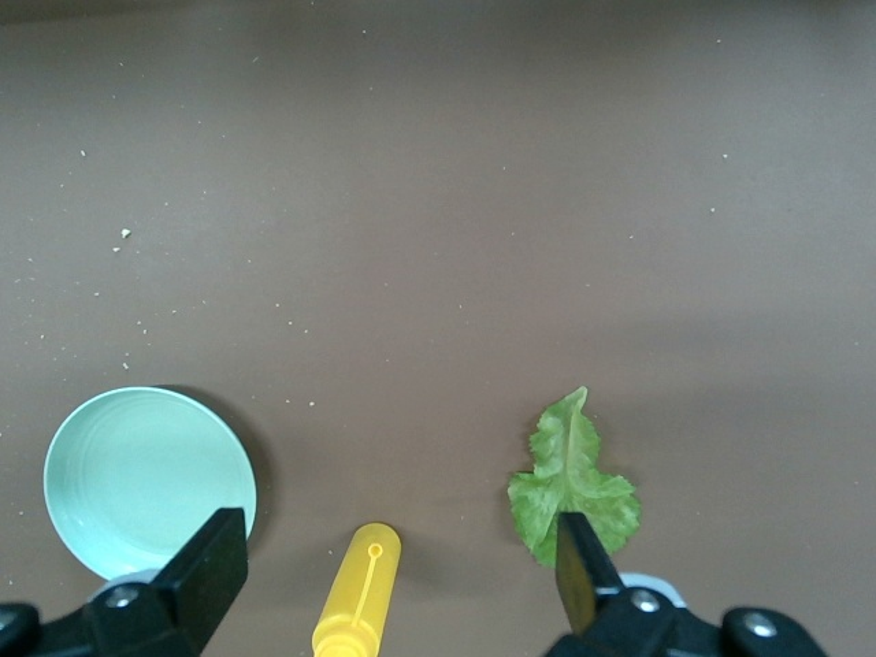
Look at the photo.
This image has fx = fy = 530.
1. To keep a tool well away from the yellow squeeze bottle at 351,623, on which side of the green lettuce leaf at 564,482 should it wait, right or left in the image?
right
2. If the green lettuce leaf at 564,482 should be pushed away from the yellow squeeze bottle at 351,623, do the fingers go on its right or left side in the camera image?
left
